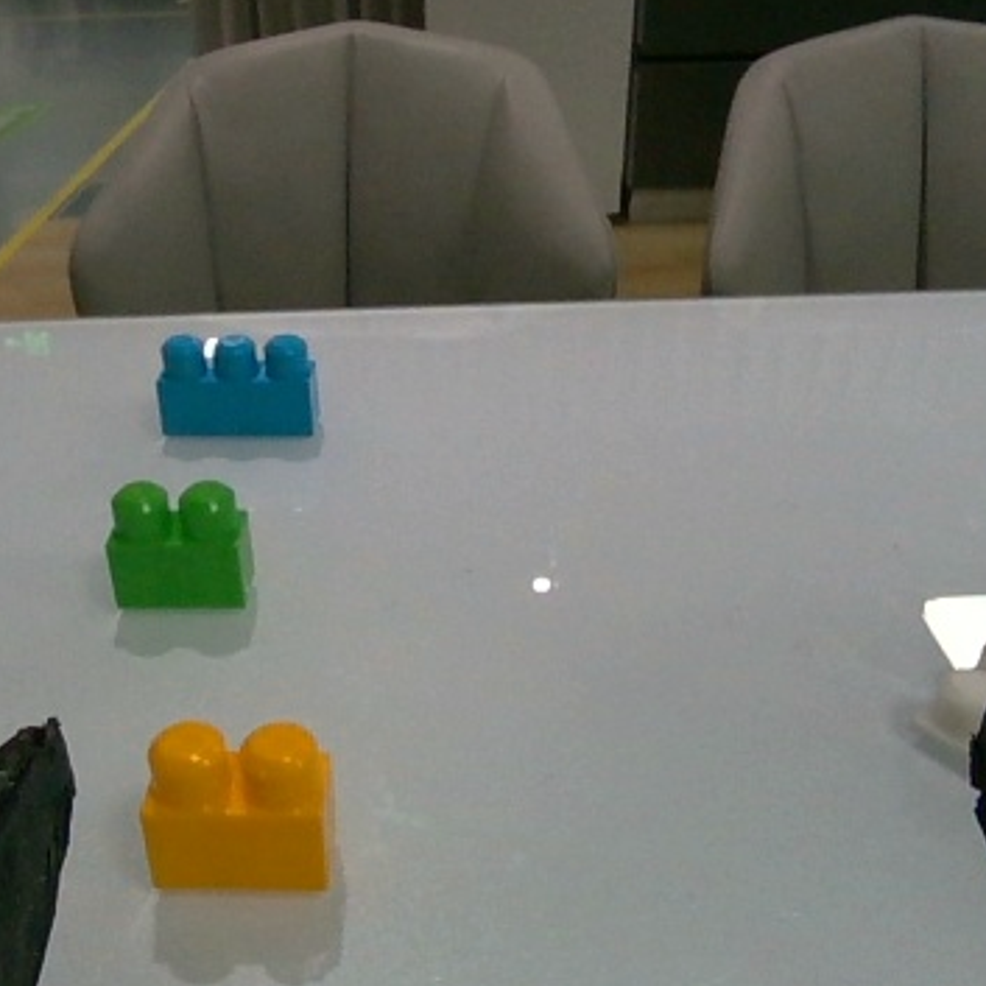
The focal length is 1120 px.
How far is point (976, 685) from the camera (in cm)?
44.7
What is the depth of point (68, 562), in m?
0.597
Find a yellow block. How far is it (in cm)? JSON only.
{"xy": [238, 805], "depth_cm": 38.8}
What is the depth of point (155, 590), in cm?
54.7
